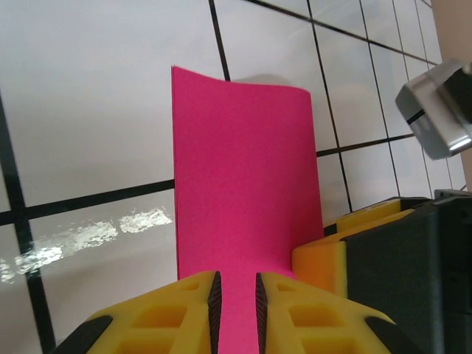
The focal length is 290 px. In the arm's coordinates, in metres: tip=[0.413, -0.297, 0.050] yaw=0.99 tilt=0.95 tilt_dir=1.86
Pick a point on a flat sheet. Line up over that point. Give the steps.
Flat sheet: at (243, 178)
Going straight down, the gripper lands at: (177, 274)
Gap right in the image ≈ 0.036 m
Gap up in the image ≈ 0.047 m
Image right, in the arm's axes = (cos(yaw), sin(yaw)) = (cos(0.99), sin(0.99)) = (0.549, 0.836)
Image up, in the arm's axes = (-sin(yaw), cos(yaw)) = (-0.836, 0.549)
Move = gap right × image right + gap up × image up = 0.036 × (0.549, 0.836) + 0.047 × (-0.836, 0.549) = (-0.020, 0.056) m
Target = tip + move = (0.413, -0.297) + (-0.020, 0.056) = (0.393, -0.241) m
Distance to move = √((-0.020)² + 0.056²) = 0.059 m
Lined up to begin with (within 0.02 m)? 0.059 ≥ 0.02, so no
